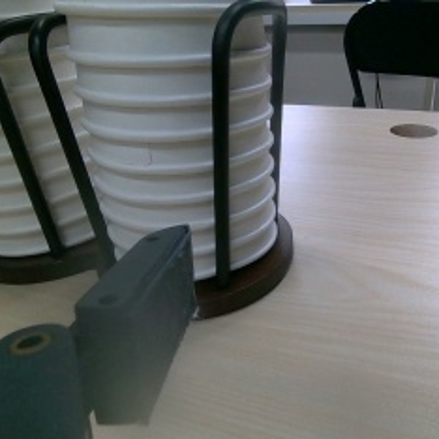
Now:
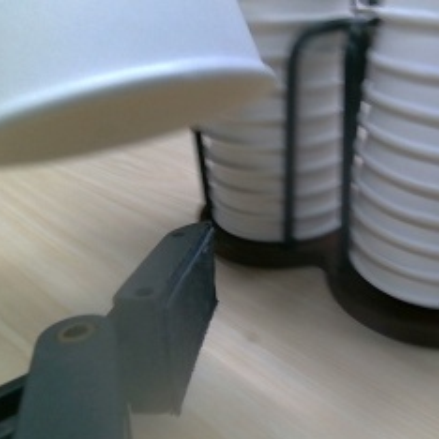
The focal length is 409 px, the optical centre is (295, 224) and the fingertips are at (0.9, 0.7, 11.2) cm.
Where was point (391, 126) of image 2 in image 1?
[99, 118]
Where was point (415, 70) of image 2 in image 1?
[100, 60]
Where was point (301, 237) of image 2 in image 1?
[68, 243]
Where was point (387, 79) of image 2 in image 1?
[80, 72]
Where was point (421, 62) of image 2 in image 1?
[102, 52]
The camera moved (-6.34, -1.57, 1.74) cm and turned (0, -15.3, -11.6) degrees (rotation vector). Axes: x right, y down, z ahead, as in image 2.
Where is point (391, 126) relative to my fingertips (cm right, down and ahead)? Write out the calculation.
Match in image 1: (99, 118)
Lens distortion: small
Without the rotation = (99, 118) rotated by (0, 15.3, 11.6) degrees = (243, 102)
Shift in x = 243 - 391 = -148 px
Pixels from centre = 243 - 295 = -52 px
Depth = (focal length * move right - pixels from centre * move ahead) / shift = (409 * (-6.34) - (-52) * 1.74) / (-148) = (-2593.06 - (-90.48)) / (-148) = -2502.58 / (-148) = 16.9 cm
Right of the camera = (x - centre x) * depth / focal length = (391 - 295) * 16.9 / 409 = 4.0 cm
Down from the camera = (y - centre y) * depth / focal length = (126 - 224) * 16.9 / 409 = -4.0 cm
From the fingertips = (right, down, depth) - fingertips = (4.0, -4.0, 16.9) - (0.9, 0.7, 11.2) = (3.1, -4.7, 5.7) cm
Is that point where the fingertips would close? no
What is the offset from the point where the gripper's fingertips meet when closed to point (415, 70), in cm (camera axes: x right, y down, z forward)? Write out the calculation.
Match in image 1: (100, 60)
Lens distortion: small
Without the rotation = (100, 60) rotated by (0, 15.3, 11.6) degrees = (254, 49)
Shift in x = 254 - 415 = -161 px
Pixels from centre = 254 - 295 = -41 px
Depth = (focal length * move right - pixels from centre * move ahead) / shift = (409 * (-6.34) - (-41) * 1.74) / (-161) = (-2593.06 - (-71.34)) / (-161) = -2521.72 / (-161) = 15.7 cm
Right of the camera = (x - centre x) * depth / focal length = (415 - 295) * 15.7 / 409 = 4.6 cm
Down from the camera = (y - centre y) * depth / focal length = (70 - 224) * 15.7 / 409 = -5.9 cm
From the fingertips = (right, down, depth) - fingertips = (4.6, -5.9, 15.7) - (0.9, 0.7, 11.2) = (3.7, -6.6, 4.5) cm
Is that point where the fingertips would close? no
